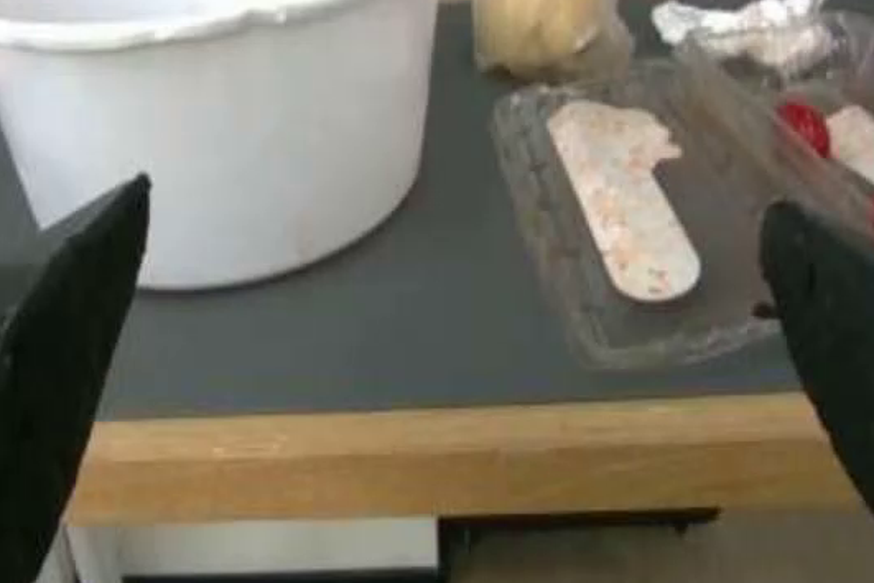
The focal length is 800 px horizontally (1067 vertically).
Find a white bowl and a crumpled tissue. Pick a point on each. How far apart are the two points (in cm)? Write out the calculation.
White bowl: at (209, 68), depth: about 28.1 cm
Crumpled tissue: at (754, 23), depth: about 48.2 cm
Gap across the image: about 28.9 cm
Depth gap = 48.2 - 28.1 = 20.1 cm
Distance = sqrt(gap across the image^2 + depth gap^2) = sqrt(28.9^2 + 20.1^2) = 35.2 cm
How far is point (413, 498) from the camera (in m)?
0.269
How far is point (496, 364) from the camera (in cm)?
28.9
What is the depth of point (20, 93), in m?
0.304
